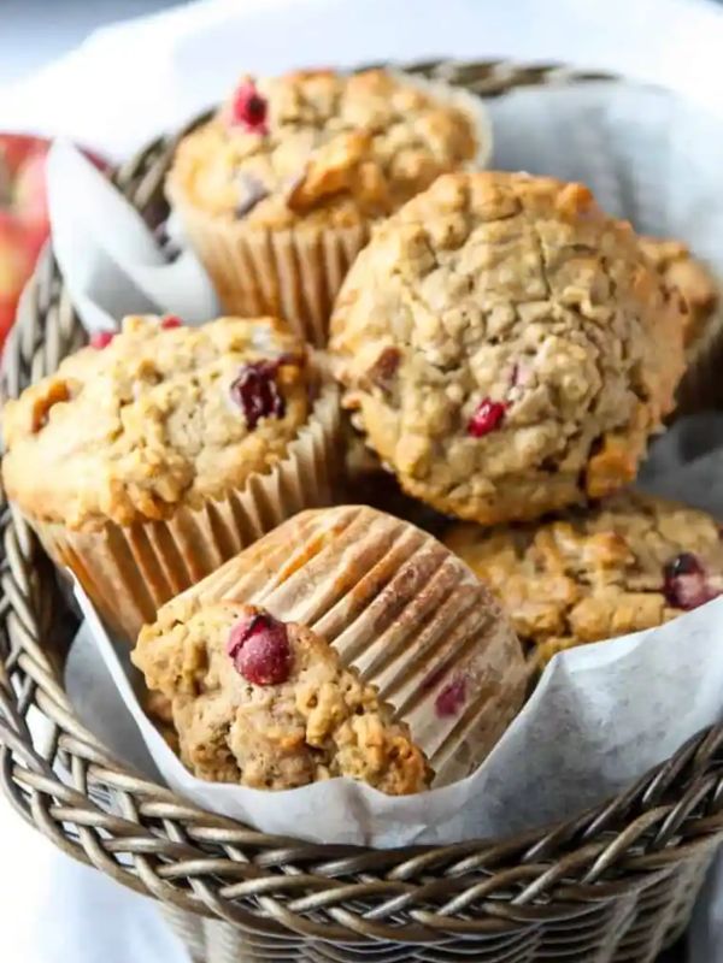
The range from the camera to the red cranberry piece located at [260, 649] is 38cm.
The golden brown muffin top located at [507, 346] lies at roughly 43cm from the camera.
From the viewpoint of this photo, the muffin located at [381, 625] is 39cm away.
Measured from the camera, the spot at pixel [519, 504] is 44cm away.
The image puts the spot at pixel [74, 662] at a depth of 45cm.
